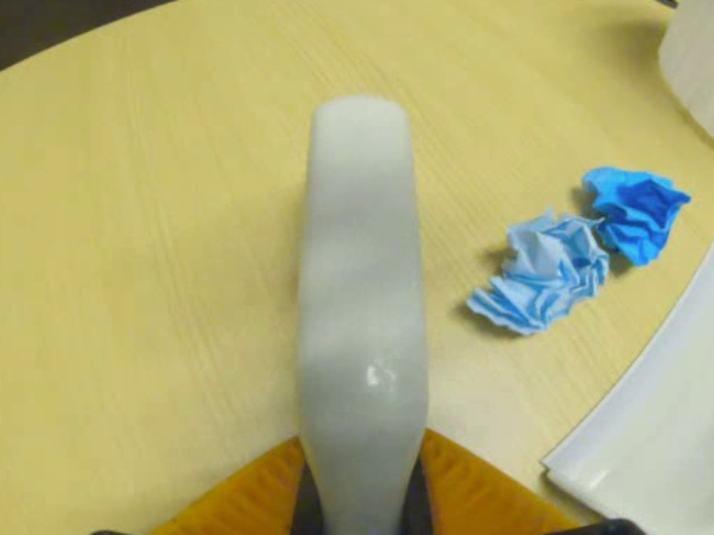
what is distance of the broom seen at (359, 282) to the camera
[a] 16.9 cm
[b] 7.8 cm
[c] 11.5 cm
[c]
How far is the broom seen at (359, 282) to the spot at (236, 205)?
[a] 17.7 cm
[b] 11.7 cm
[b]
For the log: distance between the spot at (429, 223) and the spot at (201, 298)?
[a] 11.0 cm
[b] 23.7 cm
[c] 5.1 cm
[a]
